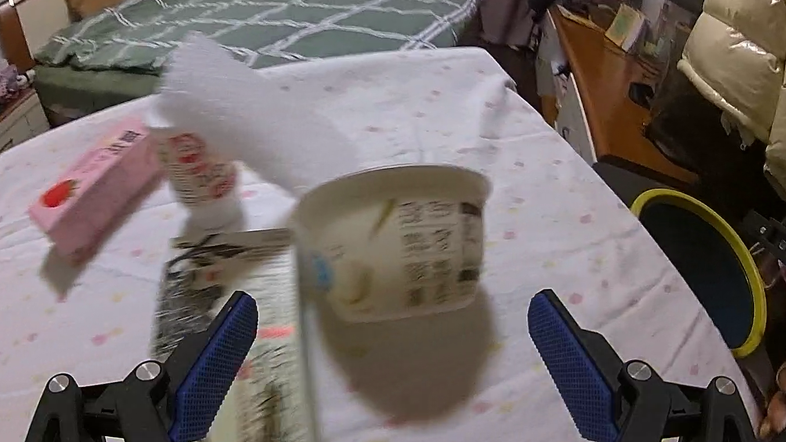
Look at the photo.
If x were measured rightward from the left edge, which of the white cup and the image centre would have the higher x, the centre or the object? the centre
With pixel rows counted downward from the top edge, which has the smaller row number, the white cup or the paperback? the white cup
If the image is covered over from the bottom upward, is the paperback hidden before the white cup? yes
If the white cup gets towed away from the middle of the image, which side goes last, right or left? right
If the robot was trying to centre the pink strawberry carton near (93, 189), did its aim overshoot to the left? no
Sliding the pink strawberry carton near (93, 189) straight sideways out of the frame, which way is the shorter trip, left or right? left
